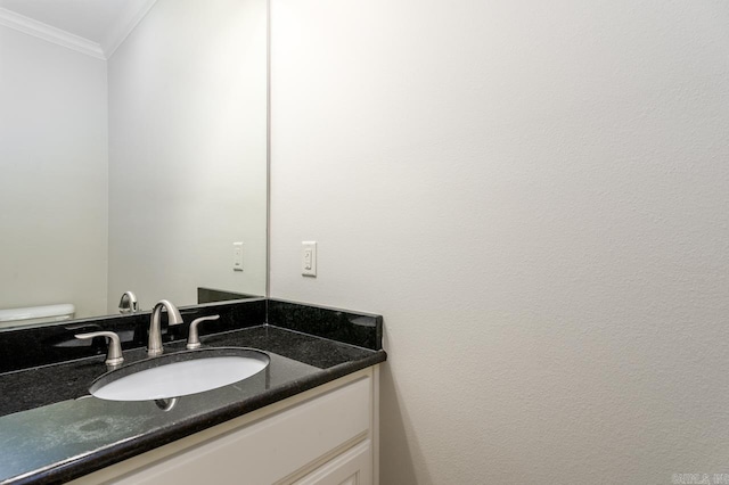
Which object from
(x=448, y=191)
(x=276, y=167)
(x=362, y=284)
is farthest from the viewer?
(x=276, y=167)

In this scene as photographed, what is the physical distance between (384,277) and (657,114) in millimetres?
691

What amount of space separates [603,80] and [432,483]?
39.7 inches

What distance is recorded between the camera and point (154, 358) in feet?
3.13

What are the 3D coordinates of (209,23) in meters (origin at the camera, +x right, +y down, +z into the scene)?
(-0.61, -0.87, 1.41)

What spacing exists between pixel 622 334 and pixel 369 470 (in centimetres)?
74

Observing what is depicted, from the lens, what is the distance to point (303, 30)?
125 centimetres

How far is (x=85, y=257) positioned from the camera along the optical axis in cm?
101

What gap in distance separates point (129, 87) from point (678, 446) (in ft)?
5.24

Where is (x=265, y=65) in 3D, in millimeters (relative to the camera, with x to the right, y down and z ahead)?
(-383, -688, 1390)

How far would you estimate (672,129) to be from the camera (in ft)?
2.06

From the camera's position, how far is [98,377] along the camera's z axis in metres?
0.81

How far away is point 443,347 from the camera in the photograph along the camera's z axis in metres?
0.90

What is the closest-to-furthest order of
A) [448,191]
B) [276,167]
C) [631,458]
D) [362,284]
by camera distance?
[631,458], [448,191], [362,284], [276,167]

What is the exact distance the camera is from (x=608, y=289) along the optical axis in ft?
2.24

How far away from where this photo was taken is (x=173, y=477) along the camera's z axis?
0.60 m

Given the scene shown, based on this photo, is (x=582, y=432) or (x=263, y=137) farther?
(x=263, y=137)

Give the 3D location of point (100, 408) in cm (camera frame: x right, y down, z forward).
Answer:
(-48, 30, 65)

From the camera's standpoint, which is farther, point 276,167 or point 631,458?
point 276,167

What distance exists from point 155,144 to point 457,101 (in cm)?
99

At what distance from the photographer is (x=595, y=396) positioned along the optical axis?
2.29 feet

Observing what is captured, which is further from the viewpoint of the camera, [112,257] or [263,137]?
[263,137]

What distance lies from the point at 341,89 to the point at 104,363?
3.31 feet
